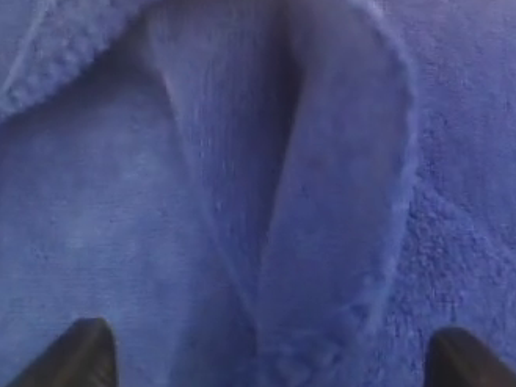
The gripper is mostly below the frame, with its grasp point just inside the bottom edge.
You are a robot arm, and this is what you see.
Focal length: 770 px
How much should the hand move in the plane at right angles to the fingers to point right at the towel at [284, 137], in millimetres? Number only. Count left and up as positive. [-4, +21]
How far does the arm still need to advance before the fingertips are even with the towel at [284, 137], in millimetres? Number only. 64
